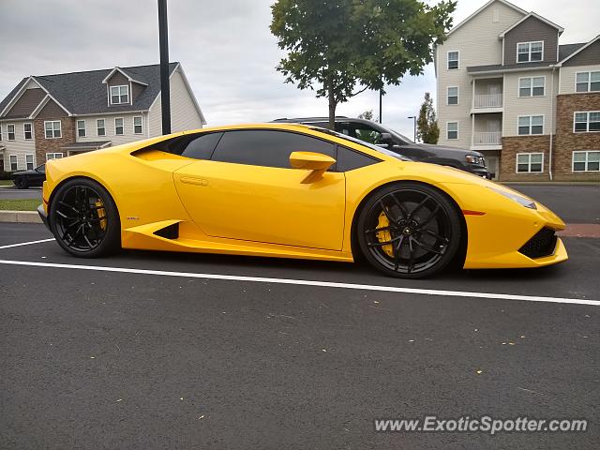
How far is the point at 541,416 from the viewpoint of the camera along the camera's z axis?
5.81 ft

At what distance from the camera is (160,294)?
3402mm

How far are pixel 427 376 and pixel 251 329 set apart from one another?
100 cm

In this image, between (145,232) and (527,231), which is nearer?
(527,231)

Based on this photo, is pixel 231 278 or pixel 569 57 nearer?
pixel 231 278

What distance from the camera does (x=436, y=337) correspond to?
2566 millimetres

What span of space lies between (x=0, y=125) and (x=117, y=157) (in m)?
42.1

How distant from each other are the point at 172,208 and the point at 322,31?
1468 cm

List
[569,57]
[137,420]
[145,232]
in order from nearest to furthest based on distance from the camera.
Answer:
1. [137,420]
2. [145,232]
3. [569,57]

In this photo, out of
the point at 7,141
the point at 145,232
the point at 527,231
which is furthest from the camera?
the point at 7,141

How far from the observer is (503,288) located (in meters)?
3.53

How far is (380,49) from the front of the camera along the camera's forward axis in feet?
56.8

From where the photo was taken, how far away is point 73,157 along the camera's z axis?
484 centimetres

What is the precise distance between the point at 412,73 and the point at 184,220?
15.3 meters

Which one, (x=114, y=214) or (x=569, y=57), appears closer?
(x=114, y=214)

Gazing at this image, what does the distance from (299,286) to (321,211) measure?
663 mm

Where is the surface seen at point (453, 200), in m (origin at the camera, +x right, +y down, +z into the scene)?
(1.16, -0.19, 3.73)

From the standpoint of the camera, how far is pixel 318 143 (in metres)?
4.21

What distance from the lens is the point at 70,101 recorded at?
3838 cm

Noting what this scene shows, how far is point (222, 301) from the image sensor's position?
323cm

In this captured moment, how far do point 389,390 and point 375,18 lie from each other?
1675 cm

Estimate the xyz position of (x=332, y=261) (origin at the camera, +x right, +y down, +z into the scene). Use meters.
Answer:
(0.28, 0.31, 4.21)

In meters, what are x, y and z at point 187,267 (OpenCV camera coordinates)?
(-0.97, 0.37, 4.25)
